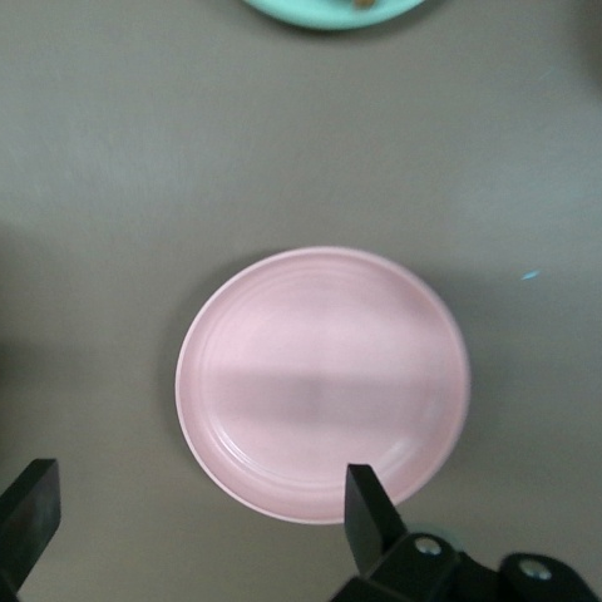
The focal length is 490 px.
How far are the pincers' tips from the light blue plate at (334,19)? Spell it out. twenty-nine centimetres
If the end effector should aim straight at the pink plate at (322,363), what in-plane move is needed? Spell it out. seven centimetres right, then zero centimetres up
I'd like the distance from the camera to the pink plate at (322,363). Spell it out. thirty-five centimetres
